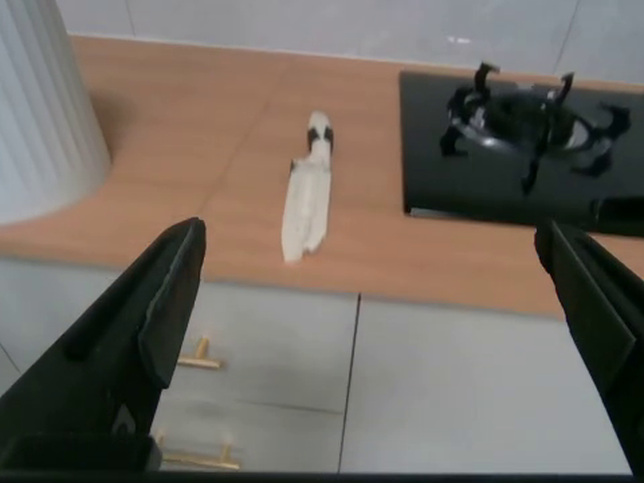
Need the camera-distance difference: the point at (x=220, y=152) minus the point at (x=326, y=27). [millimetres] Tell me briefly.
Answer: Approximately -325 millimetres.
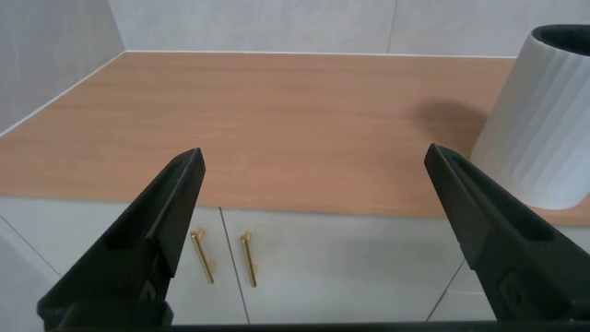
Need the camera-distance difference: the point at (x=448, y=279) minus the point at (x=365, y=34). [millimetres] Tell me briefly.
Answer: Approximately -278 millimetres.
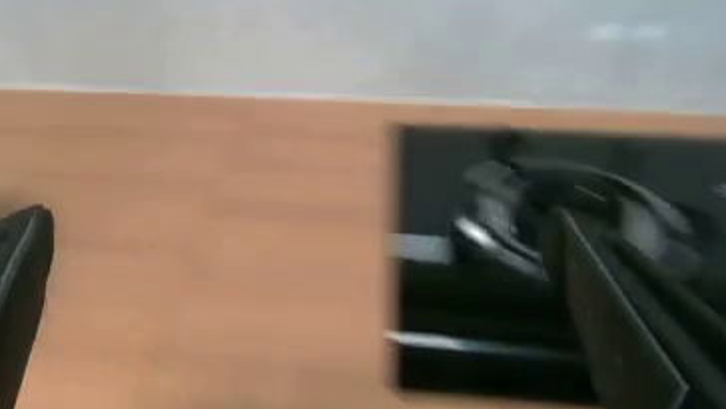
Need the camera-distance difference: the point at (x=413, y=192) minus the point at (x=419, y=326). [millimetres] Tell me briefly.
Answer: Approximately 153 millimetres.
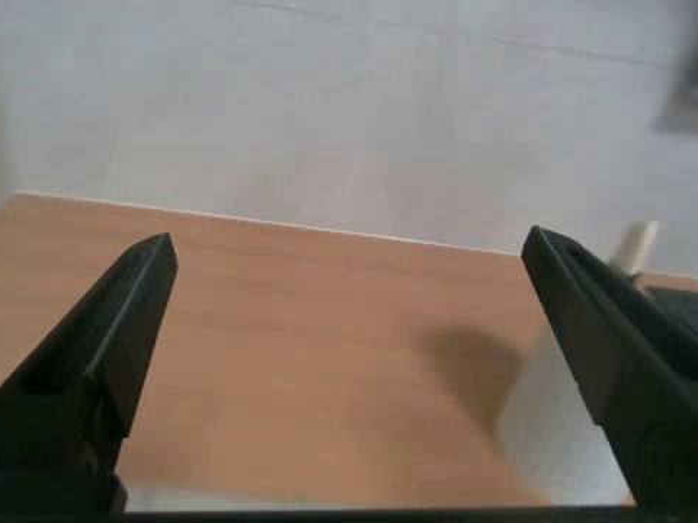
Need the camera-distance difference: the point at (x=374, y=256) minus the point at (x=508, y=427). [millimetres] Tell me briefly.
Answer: Approximately 354 millimetres.
